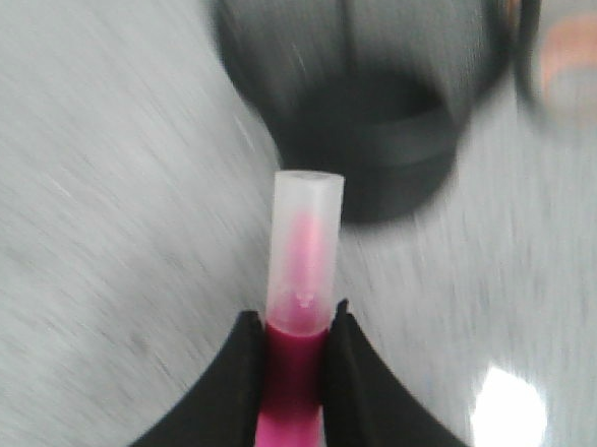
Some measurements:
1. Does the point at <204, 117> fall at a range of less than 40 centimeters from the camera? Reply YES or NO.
YES.
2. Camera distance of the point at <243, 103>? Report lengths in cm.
Approximately 24.2 centimeters.
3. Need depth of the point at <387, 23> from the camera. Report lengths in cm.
Approximately 24.2 centimeters.
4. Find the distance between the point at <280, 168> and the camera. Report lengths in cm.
Approximately 23.2 centimeters.
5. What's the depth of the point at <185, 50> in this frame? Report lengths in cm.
Approximately 25.2 centimeters.
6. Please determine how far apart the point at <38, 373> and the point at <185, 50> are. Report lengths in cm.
Approximately 16.5 centimeters.
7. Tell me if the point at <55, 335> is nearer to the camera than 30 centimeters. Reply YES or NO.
YES.
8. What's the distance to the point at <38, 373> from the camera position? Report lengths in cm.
Approximately 22.1 centimeters.
